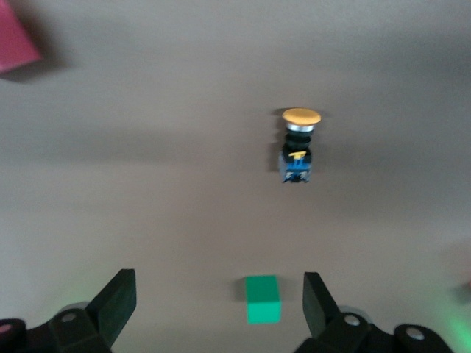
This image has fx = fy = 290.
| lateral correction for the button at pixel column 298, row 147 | 0.076 m right |
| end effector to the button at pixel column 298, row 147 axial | 0.153 m |
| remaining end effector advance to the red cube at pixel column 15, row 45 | 0.095 m |
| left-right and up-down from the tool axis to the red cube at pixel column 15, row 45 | 0.182 m left and 0.171 m up |
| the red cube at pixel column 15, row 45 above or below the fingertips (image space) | above |
